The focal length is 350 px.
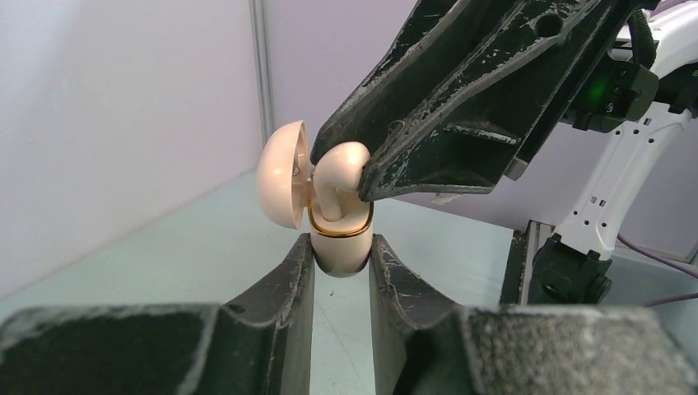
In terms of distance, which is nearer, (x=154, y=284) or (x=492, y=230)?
(x=154, y=284)

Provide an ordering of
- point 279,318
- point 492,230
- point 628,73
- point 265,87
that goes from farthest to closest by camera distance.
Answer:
1. point 265,87
2. point 492,230
3. point 628,73
4. point 279,318

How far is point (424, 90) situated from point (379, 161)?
0.115 feet

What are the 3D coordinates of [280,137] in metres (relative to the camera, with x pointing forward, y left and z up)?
(0.123, 0.025, 0.021)

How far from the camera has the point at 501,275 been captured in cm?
64.6

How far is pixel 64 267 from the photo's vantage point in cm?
63.3

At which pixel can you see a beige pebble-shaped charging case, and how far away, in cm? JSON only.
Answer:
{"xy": [339, 244], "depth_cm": 11.4}

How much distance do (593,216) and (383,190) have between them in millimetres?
450

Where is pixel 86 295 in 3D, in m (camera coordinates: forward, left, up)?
(0.571, 0.432, -0.157)

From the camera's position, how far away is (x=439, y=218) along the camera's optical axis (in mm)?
812

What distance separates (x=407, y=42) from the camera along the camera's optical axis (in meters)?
0.118

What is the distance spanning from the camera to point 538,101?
0.422 feet

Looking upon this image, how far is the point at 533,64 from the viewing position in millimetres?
123

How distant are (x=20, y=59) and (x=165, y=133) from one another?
26.0 centimetres

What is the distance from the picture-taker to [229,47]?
846 millimetres

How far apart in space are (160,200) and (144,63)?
0.941 feet

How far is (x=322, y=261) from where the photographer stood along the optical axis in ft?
0.405

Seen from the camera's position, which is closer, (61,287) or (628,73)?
(628,73)
